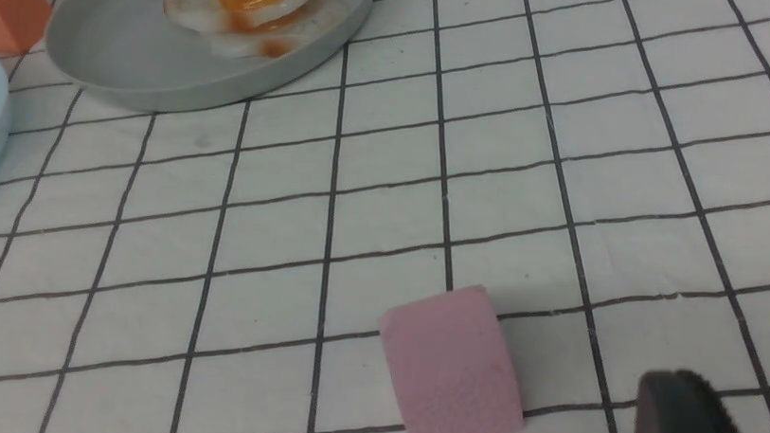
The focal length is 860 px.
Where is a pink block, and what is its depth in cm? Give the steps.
Pixel: (439, 332)
Opposite edges: (394, 388), (508, 355)
Apparent size = √((508 - 394)² + (388 - 355)²) = 119 px
Actual size ≈ 3.4 cm
Depth = focal length × actual size / apparent size = 860 × 3.4 / 119 = 24.6 cm
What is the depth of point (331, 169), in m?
0.38
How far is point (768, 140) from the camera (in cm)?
34.6
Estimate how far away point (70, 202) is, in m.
0.40
